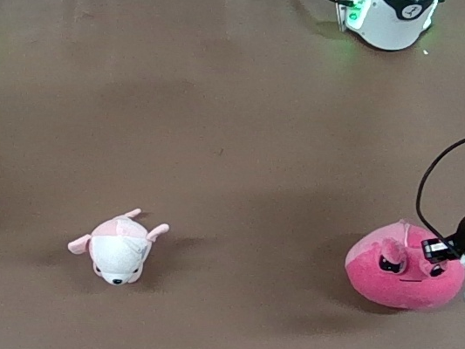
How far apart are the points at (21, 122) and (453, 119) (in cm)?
91.4
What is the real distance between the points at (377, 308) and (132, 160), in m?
0.556
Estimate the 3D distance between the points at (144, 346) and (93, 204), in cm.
30.3
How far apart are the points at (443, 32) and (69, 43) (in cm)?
83.5
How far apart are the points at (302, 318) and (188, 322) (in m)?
0.213
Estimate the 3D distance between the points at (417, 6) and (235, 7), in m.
0.383
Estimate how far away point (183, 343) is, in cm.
106.0
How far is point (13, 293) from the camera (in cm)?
109.8
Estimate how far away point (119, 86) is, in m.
1.244
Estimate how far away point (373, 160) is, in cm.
118.2
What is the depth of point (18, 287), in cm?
110.3
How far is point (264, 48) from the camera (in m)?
1.289
